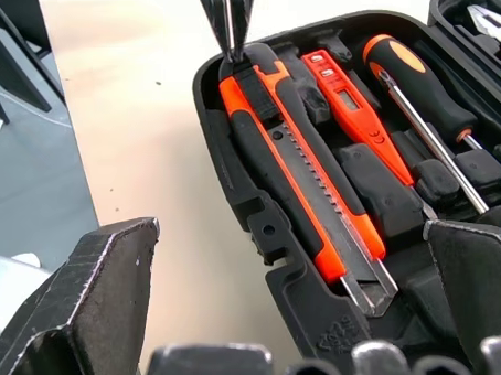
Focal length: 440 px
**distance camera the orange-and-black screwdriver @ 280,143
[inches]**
8.0 inches

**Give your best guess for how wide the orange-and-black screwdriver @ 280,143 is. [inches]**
1.3 inches

